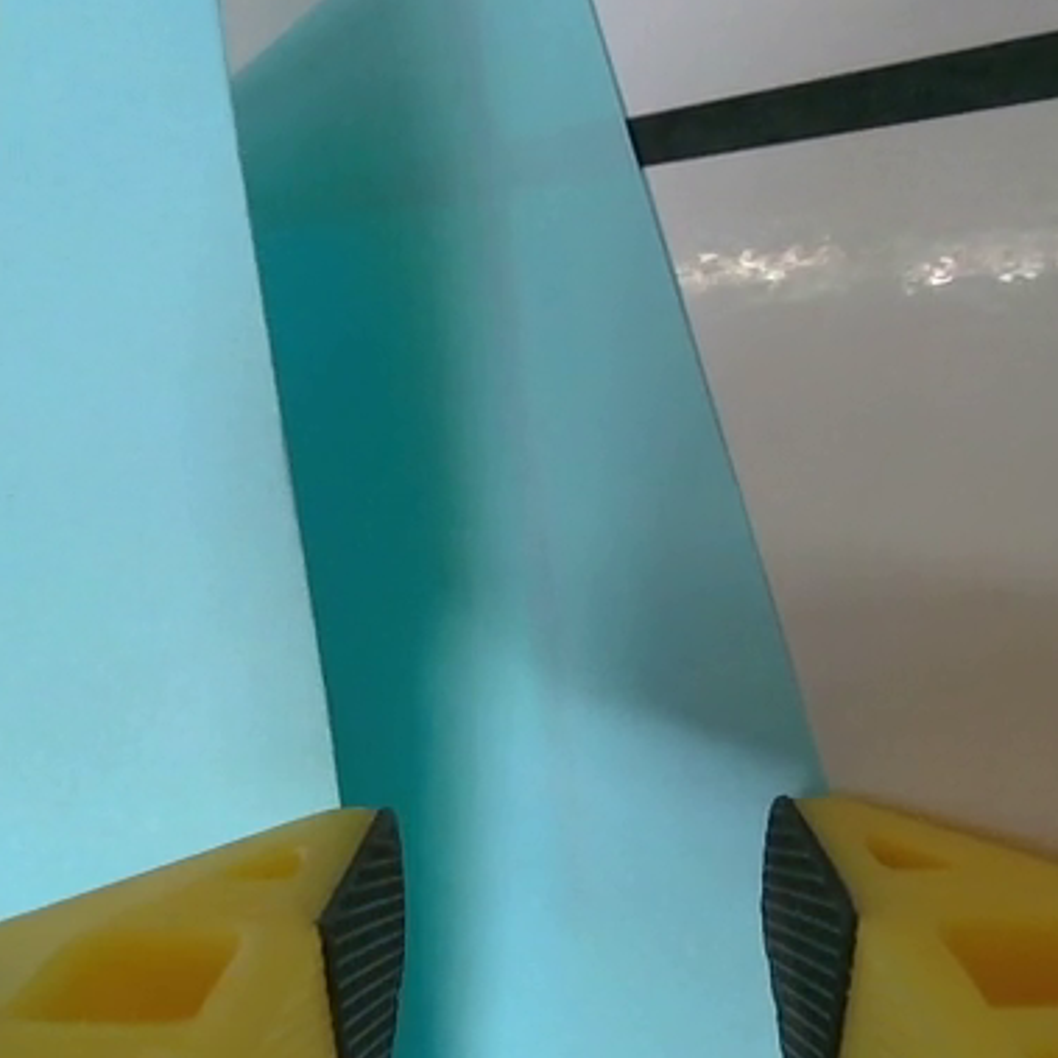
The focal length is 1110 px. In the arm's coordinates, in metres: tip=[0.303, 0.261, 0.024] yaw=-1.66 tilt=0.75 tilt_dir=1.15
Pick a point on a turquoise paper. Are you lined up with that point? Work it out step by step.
Turquoise paper: pixel (565, 690)
Going straight down, the gripper lands at: (678, 795)
Offset right in the image ≈ -0.014 m
Offset up in the image ≈ 0.007 m
Image right, in the arm's axes = (cos(yaw), sin(yaw)) = (cos(-1.66), sin(-1.66)) = (-0.089, -0.996)
Image up, in the arm's axes = (-sin(yaw), cos(yaw)) = (0.996, -0.089)
Move = offset right * image right + offset up * image up = -0.014 * (-0.089, -0.996) + 0.007 * (0.996, -0.089) = (0.008, 0.013) m
Target = tip + move = (0.303, 0.261) + (0.008, 0.013) = (0.311, 0.274) m
Length of the move = sqrt(0.008^2 + 0.013^2) = 0.015 m
Lined up (within 0.02 m)? 0.015 < 0.02, so yes
